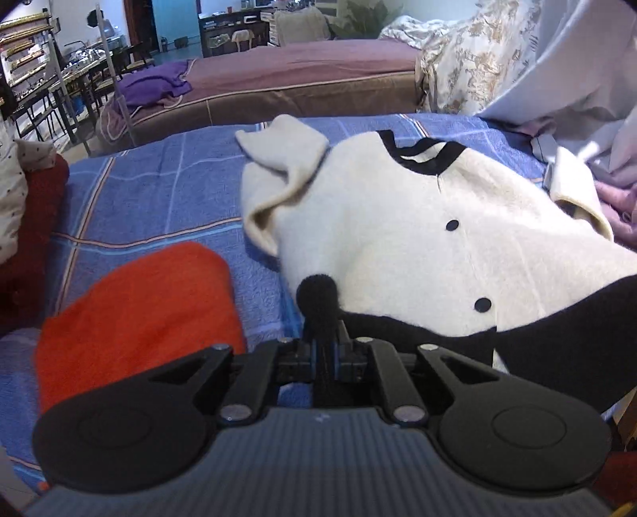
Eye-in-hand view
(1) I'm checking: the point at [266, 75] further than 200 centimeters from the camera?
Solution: no
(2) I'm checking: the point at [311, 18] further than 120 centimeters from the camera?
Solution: yes
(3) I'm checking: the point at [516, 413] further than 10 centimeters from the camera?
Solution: no
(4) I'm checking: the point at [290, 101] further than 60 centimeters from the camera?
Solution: yes
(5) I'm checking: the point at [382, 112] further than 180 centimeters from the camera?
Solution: no
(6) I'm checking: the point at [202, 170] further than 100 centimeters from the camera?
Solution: no
